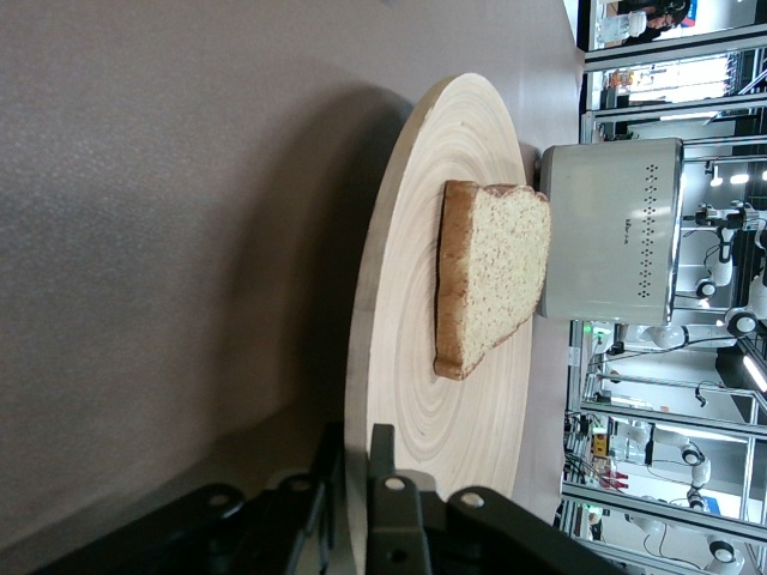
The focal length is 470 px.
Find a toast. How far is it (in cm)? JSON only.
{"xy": [485, 276], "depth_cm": 28.3}
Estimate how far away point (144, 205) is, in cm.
11.9
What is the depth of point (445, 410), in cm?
29.8
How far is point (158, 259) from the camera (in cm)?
12.4
